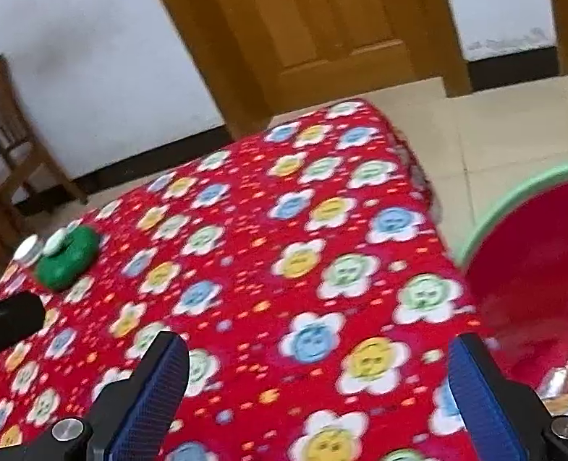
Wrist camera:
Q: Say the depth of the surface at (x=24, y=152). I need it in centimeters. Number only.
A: 210.9
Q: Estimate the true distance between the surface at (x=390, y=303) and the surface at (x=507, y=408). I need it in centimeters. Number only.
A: 18.2
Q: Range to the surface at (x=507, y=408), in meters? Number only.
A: 0.077
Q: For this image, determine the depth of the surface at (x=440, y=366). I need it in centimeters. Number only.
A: 21.2
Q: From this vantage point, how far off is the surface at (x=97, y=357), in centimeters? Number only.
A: 34.0
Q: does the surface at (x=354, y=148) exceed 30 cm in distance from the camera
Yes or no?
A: Yes
